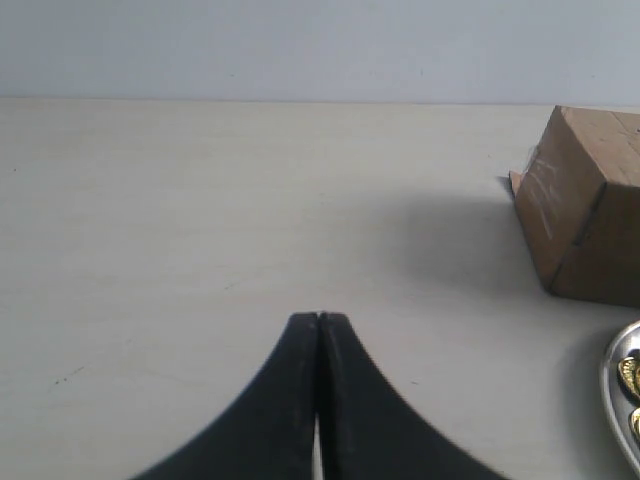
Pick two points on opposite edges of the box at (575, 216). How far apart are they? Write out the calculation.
True span ≈ 15.4 cm
Endpoints: (575, 108), (575, 298)
Span in pixels = 298 - 108 = 190 px
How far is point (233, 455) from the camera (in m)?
0.06
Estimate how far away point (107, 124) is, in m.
0.57
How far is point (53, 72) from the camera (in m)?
0.61
